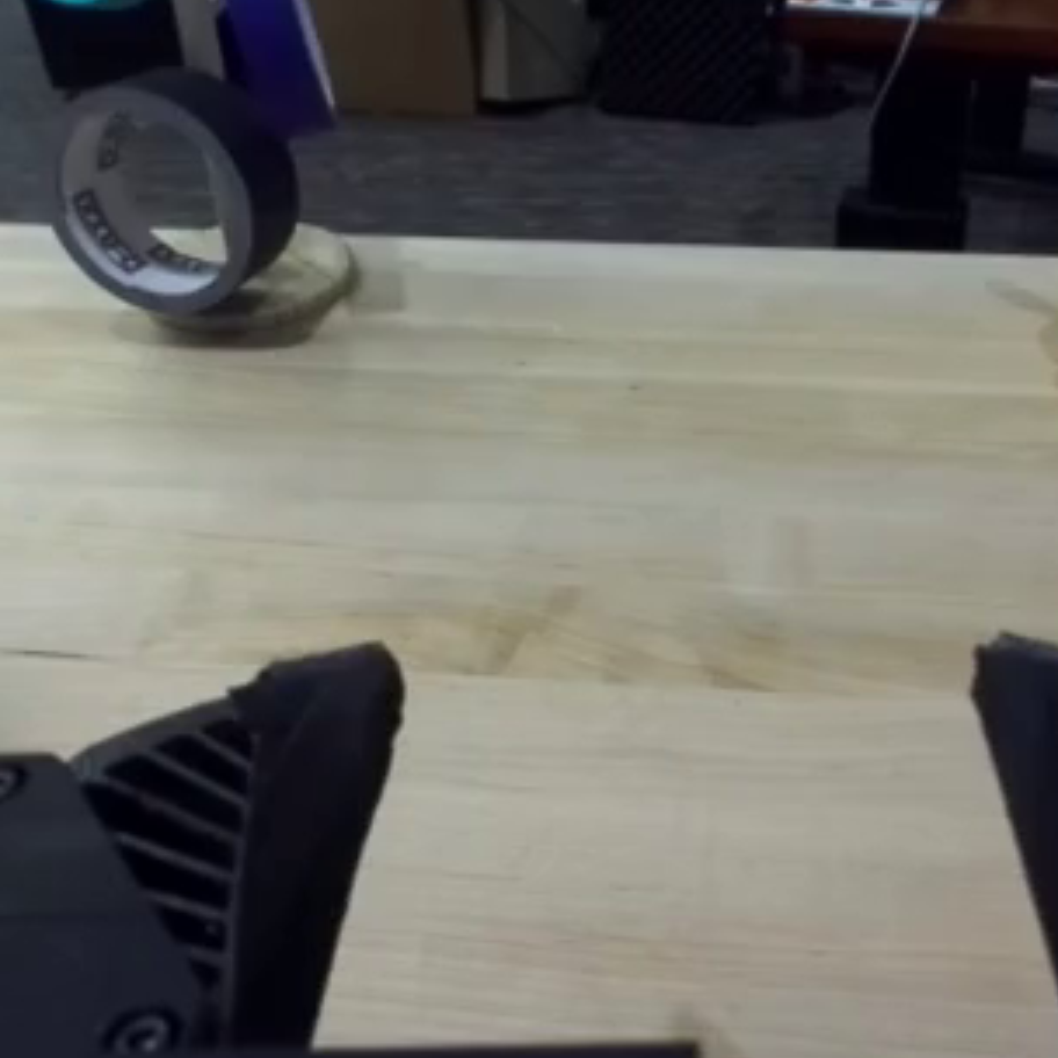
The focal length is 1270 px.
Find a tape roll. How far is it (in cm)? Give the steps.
Pixel: (144, 269)
Edge pixels: (177, 71), (177, 311)
Apparent size = 311 - 71 = 240 px
True size ~ 9.7 cm
Distance from the camera = focal length * true size / apparent size = 1270 * 9.7 / 240 = 51.3 cm
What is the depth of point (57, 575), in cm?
44.5
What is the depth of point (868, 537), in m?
0.46
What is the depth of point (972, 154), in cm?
275.8
